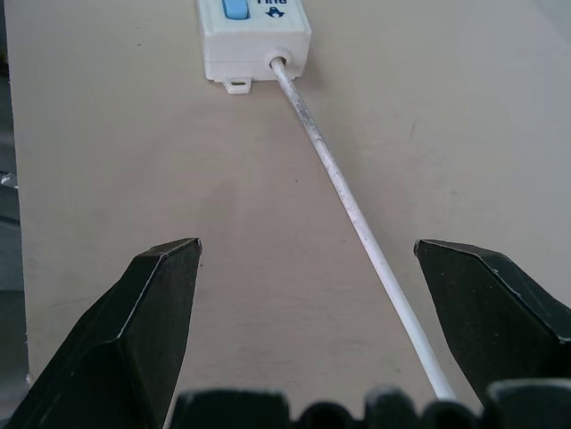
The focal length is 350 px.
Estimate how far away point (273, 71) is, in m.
0.215
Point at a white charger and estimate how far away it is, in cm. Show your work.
Location: (246, 33)
Edges: (202, 46), (309, 46)
Apparent size = 309 - 202 = 107 px
True size: about 6.1 cm
Distance from the camera = focal length * true size / apparent size = 350 * 6.1 / 107 = 20.0 cm
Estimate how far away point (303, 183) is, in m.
0.201
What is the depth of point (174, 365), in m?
0.078
